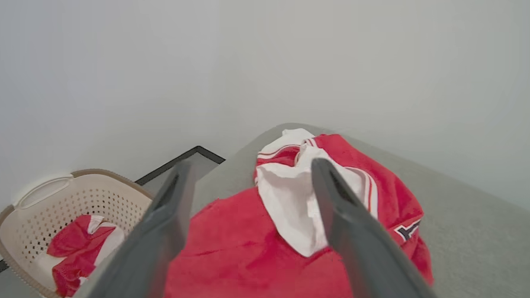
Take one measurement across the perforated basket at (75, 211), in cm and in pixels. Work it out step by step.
True span ≈ 26.9 cm
Opposite edges: (18, 276), (110, 172)
Apparent span = √((110 - 18)² + (276 - 172)²) = 139 px
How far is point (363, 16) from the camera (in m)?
0.601
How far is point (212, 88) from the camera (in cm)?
88.6
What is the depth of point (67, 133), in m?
0.614
